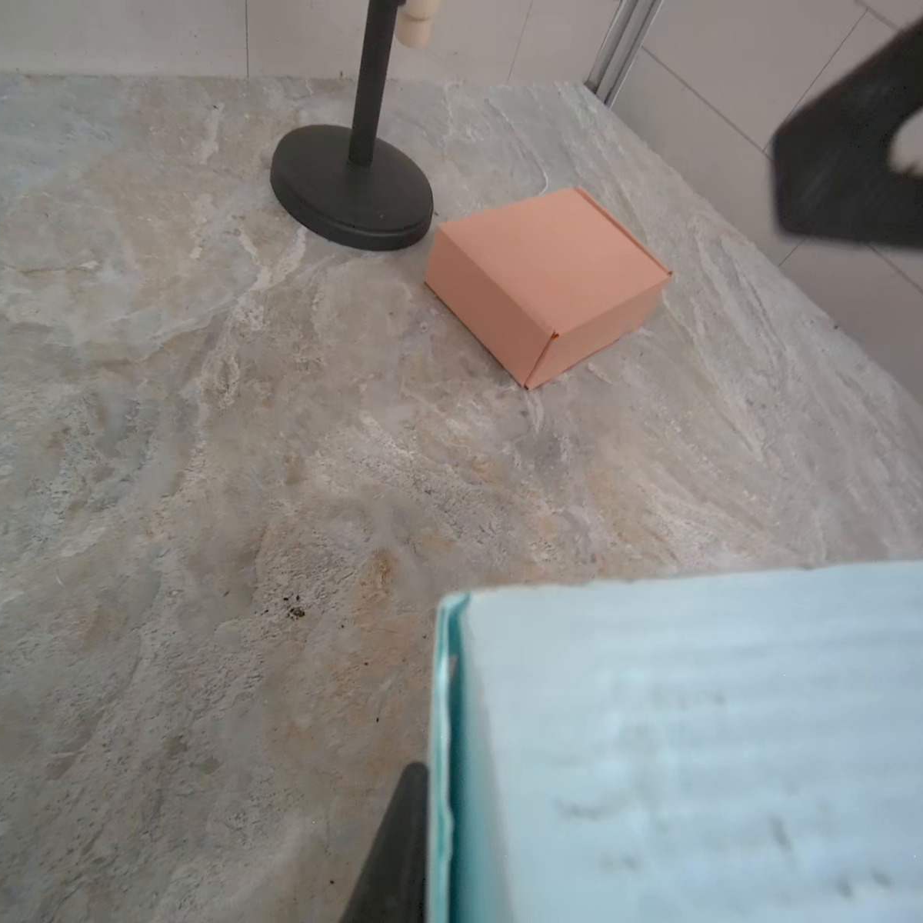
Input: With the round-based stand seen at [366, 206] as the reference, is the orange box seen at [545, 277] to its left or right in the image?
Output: right
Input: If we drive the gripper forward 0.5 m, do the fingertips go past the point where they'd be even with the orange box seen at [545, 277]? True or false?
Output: true
